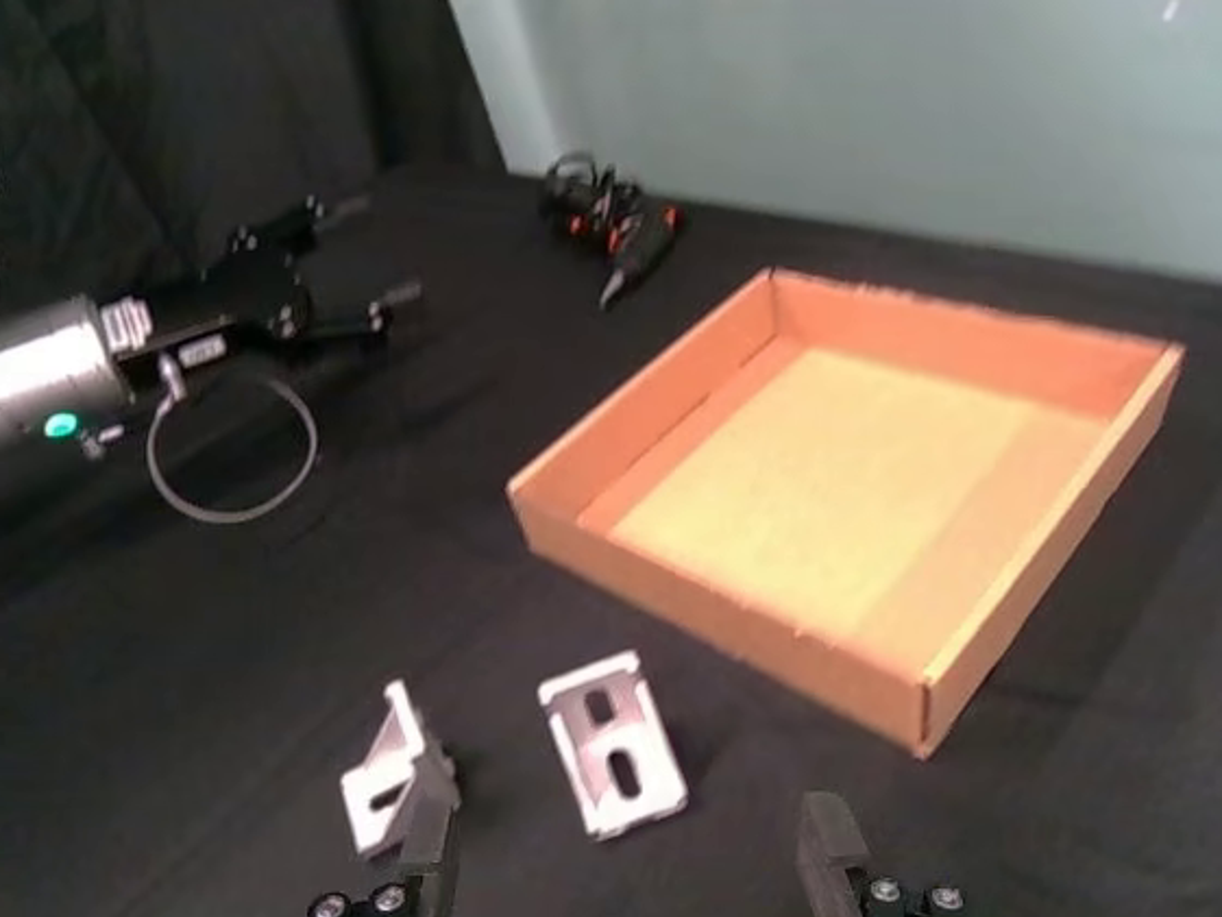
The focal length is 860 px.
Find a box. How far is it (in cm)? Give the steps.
Location: (850, 480)
Opposite edges: (669, 350), (1065, 561)
Apparent span = √((1065 − 669)² + (561 − 350)²) = 449 px
Physical span ≈ 20.4 cm
Distance = focal length × physical span / apparent span = 860 × 20.4 / 449 = 39.1 cm
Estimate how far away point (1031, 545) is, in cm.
28.8
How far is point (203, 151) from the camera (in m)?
0.846
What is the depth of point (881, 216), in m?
0.877
